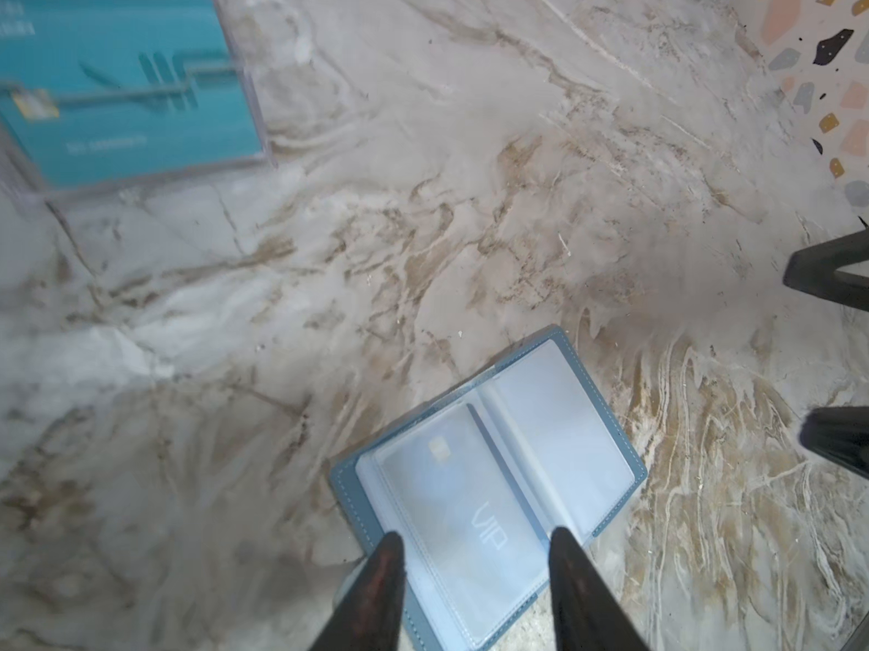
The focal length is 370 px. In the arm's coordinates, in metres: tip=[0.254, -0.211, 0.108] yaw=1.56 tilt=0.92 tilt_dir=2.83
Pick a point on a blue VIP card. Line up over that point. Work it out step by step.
Blue VIP card: at (81, 68)
Going straight down, the gripper lands at: (400, 538)
Error right in the image ≈ -0.149 m
Error up in the image ≈ 0.165 m
Image right, in the arm's axes = (cos(yaw), sin(yaw)) = (cos(1.56), sin(1.56)) = (0.011, 1.000)
Image up, in the arm's axes = (-sin(yaw), cos(yaw)) = (-1.000, 0.011)
Move = error right × image right + error up × image up = -0.149 × (0.011, 1.000) + 0.165 × (-1.000, 0.011) = (-0.167, -0.147) m
Target = tip + move = (0.254, -0.211) + (-0.167, -0.147) = (0.087, -0.358) m
Distance to move = √((-0.167)² + (-0.147)²) = 0.222 m
Already lined up (within 0.02 m)? 0.222 ≥ 0.02, so no
